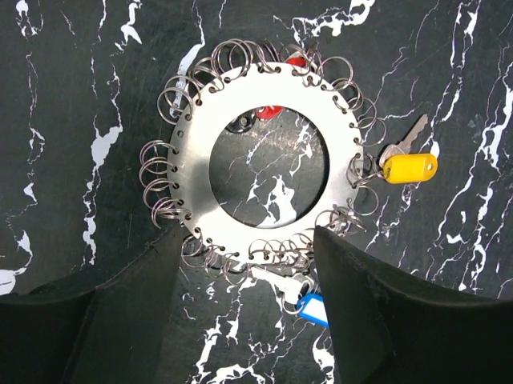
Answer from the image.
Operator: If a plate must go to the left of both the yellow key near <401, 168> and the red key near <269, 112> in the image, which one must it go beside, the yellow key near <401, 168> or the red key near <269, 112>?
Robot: The red key
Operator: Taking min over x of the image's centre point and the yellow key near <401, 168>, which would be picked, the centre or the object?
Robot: The centre
